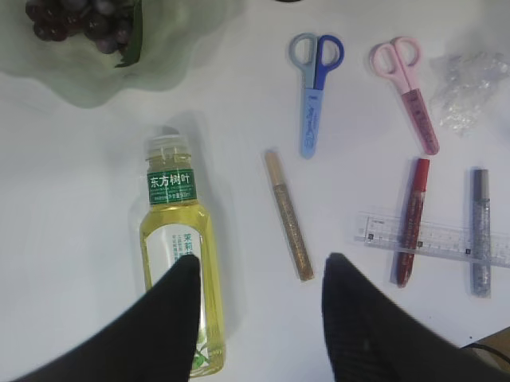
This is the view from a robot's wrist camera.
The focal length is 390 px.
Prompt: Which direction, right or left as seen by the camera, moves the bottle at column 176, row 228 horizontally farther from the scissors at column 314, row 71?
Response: Left

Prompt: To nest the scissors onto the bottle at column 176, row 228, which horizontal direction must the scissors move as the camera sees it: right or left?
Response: Left

